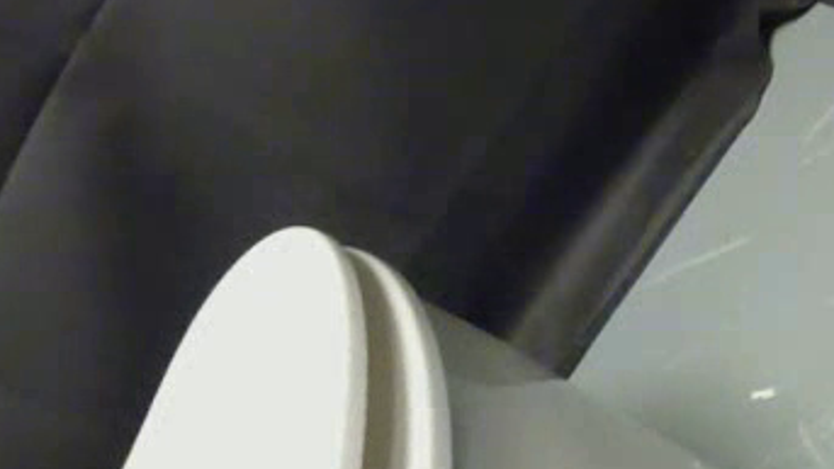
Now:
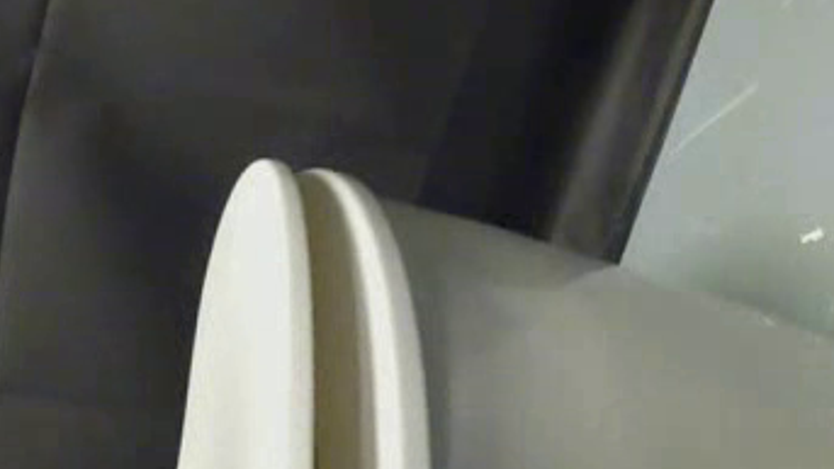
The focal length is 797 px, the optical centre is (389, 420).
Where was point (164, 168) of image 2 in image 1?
[161, 181]
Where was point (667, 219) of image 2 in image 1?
[625, 347]
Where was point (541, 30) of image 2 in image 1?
[562, 134]
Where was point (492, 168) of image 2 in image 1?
[475, 262]
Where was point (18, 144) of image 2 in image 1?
[37, 125]
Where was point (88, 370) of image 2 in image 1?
[33, 362]
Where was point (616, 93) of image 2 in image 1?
[612, 209]
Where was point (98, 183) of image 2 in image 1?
[101, 183]
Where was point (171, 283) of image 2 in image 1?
[144, 300]
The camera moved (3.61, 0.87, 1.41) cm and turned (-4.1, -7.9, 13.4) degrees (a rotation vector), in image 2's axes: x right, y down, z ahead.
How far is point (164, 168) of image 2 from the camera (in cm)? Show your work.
Match in image 1: (161, 181)
Lens distortion: too large to triangulate
Depth by eye ≈ 61.6 cm
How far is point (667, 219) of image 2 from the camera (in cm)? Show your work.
Match in image 1: (625, 347)
Lens distortion: too large to triangulate
Depth by eye ≈ 61.2 cm
